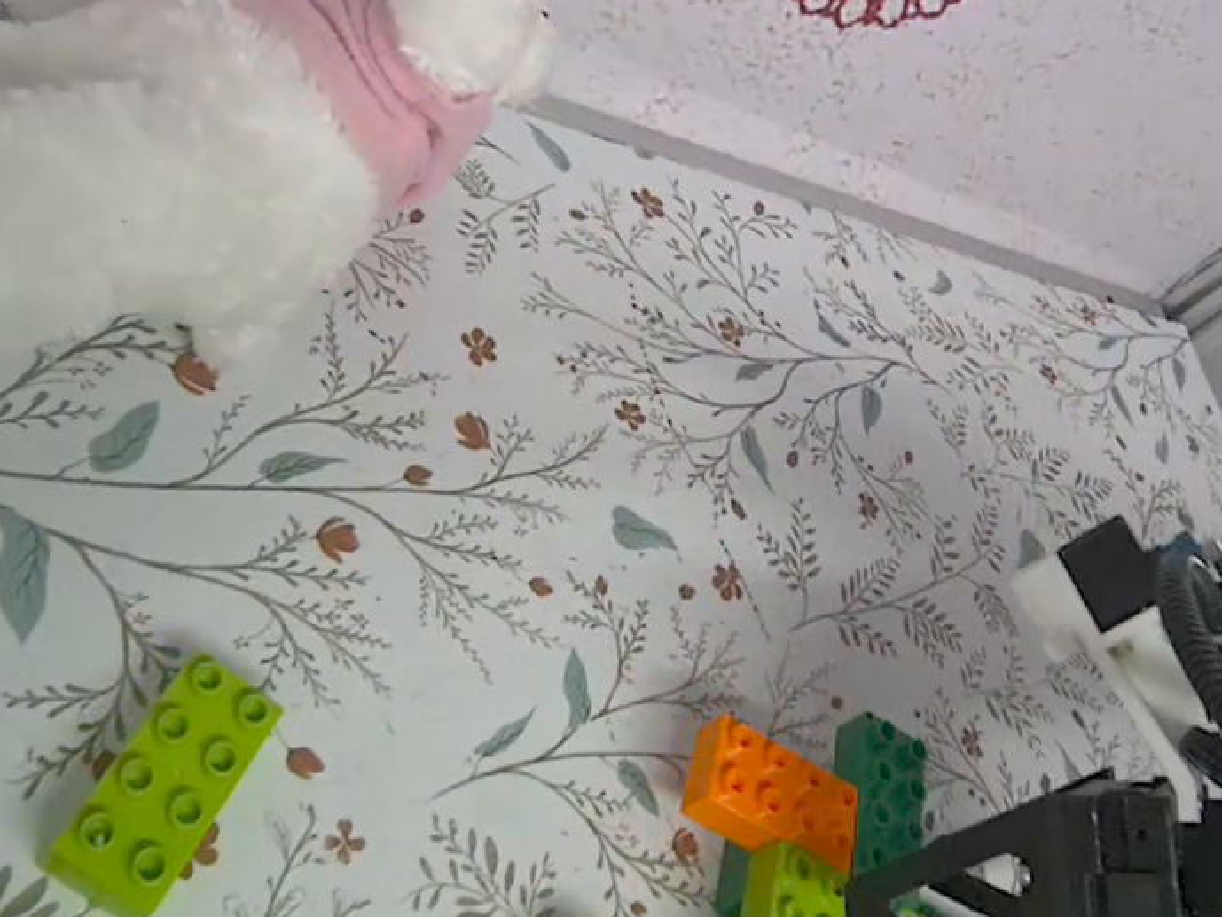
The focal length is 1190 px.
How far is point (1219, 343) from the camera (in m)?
0.960
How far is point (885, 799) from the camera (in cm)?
46.4
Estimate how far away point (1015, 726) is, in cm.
58.0
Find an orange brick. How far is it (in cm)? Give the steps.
Position in the image: (763, 793)
Edges: (694, 757), (851, 847)
Size in pixels = √((851 - 694)² + (847 - 757)²) = 181 px
Physical size ≈ 6.9 cm
Distance from the camera = focal length × physical size / size in pixels = 1190 × 6.9 / 181 = 45.4 cm
